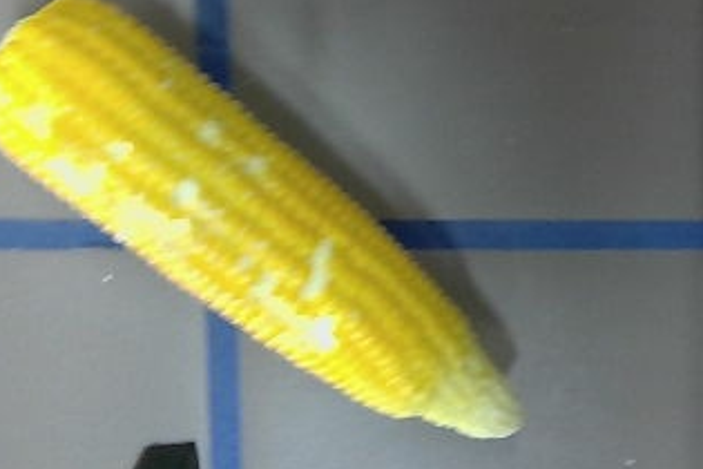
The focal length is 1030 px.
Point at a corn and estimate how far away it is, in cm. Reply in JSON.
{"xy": [88, 101], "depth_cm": 26.4}
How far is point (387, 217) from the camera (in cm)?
32.7
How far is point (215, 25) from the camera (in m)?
0.313
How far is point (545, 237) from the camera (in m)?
0.332
